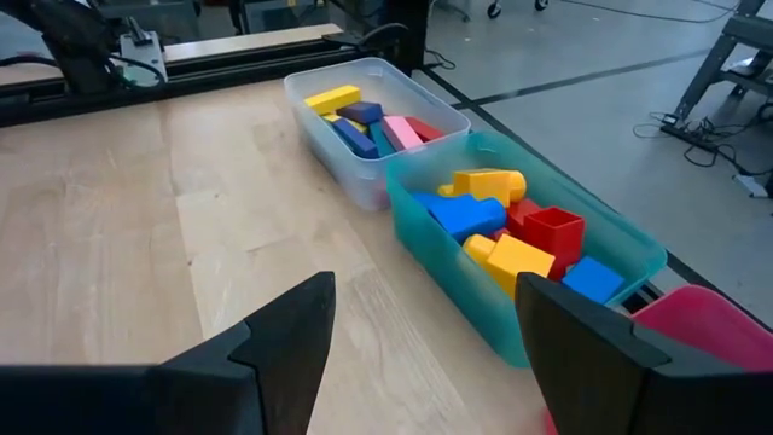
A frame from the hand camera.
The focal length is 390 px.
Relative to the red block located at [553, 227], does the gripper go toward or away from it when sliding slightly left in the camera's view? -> away from
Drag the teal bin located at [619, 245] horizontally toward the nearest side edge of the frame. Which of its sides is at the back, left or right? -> left
